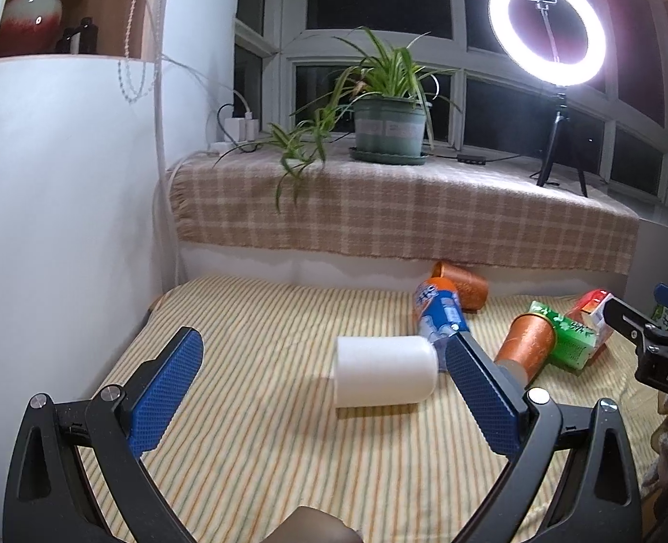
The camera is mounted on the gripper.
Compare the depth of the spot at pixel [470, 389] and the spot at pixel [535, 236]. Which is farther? the spot at pixel [535, 236]
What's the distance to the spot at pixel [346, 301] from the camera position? 47.5 centimetres
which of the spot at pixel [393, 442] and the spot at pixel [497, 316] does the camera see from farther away the spot at pixel [497, 316]
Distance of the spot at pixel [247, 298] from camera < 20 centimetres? no
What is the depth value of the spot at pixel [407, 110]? 44.1 centimetres
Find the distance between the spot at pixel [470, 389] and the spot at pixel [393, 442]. 21.3 centimetres
